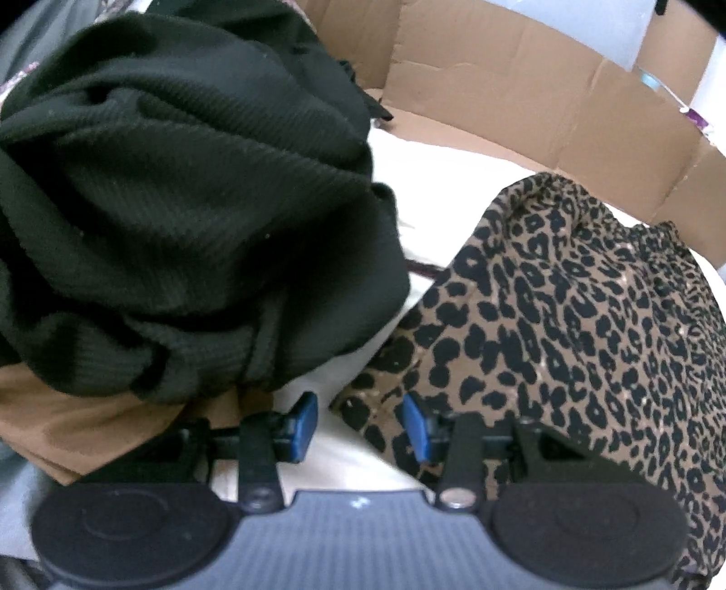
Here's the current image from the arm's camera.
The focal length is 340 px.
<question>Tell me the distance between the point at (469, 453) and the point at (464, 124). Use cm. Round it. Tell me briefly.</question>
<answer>It's about 50 centimeters.</answer>
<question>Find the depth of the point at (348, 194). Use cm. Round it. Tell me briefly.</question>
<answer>It's 13 centimeters away.</answer>
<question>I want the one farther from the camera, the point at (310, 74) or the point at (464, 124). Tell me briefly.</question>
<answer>The more distant is the point at (464, 124).</answer>
